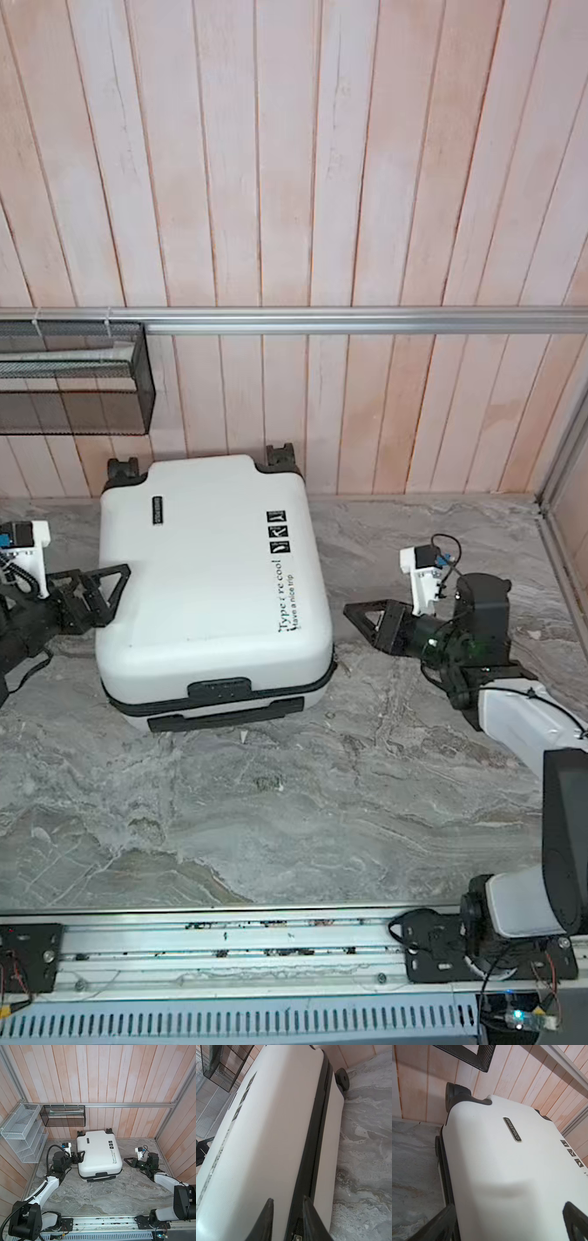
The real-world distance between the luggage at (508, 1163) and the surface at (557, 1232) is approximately 10 cm.
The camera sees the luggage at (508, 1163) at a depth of 15 cm.
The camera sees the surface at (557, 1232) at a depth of 11 cm.
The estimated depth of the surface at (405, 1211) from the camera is 26 cm.
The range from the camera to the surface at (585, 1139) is 64 cm.
